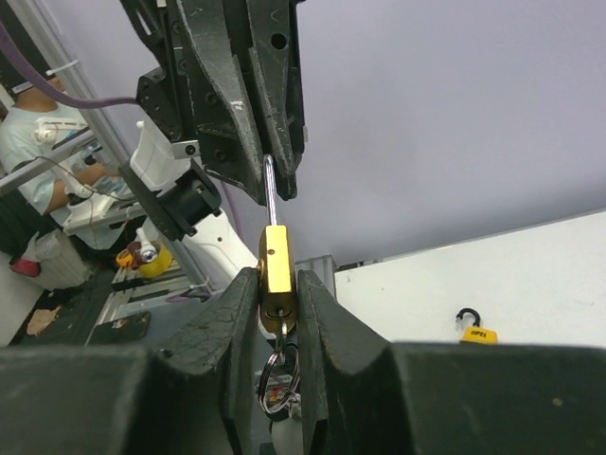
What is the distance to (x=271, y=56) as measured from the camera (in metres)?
0.191

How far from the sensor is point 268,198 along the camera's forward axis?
0.164 metres

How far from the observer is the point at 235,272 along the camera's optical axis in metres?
0.588

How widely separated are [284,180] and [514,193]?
0.763 meters

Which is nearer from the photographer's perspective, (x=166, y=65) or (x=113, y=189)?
(x=166, y=65)

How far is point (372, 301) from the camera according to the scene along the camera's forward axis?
774 mm

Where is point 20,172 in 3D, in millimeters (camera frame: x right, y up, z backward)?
(-568, 111, -795)

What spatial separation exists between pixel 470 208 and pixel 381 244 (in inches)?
7.46

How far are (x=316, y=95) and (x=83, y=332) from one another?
2118 mm

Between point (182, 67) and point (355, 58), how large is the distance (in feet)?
1.594

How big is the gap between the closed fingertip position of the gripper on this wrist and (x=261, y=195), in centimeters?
3.9

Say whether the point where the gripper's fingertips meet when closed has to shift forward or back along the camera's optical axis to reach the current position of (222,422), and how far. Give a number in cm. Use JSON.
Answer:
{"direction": "back", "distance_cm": 9.2}

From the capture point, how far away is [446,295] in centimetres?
73.6

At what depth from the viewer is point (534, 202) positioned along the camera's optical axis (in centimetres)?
82.0

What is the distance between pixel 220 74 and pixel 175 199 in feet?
1.260

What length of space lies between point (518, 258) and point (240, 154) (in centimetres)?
69.0

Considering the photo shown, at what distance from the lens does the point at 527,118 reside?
71.4cm

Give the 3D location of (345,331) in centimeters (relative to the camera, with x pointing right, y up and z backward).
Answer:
(0.9, -2.2, -8.8)

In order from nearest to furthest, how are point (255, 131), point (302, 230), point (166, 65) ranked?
point (255, 131)
point (166, 65)
point (302, 230)

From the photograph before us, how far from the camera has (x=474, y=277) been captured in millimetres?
748

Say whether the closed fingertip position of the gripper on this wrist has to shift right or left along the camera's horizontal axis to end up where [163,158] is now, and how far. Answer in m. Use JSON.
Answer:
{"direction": "left", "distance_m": 0.152}

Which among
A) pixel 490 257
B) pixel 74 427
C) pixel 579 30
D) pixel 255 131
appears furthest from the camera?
pixel 490 257

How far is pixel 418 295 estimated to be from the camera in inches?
29.76

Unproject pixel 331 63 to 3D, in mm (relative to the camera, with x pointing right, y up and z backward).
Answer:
(45, 260, -651)

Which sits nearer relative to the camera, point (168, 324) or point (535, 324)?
point (535, 324)

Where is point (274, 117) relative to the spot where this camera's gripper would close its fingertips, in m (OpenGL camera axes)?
(-0.003, 0.066, -0.029)
